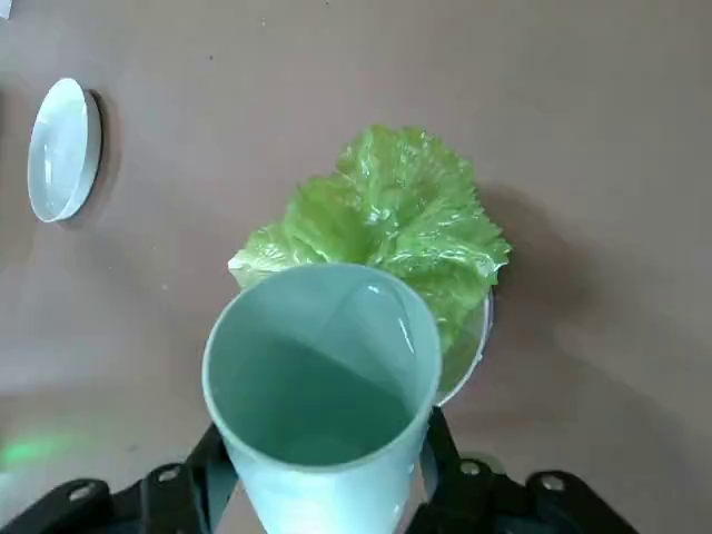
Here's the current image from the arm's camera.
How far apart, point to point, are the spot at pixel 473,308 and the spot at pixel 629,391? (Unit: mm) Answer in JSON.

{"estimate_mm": 85}

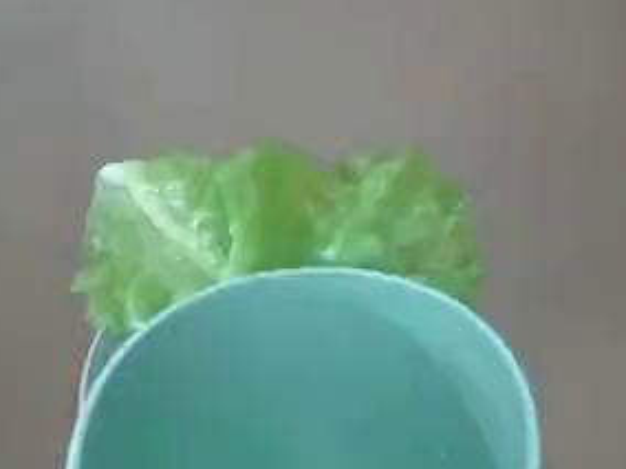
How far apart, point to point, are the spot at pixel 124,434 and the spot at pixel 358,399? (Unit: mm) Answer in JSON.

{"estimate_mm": 40}

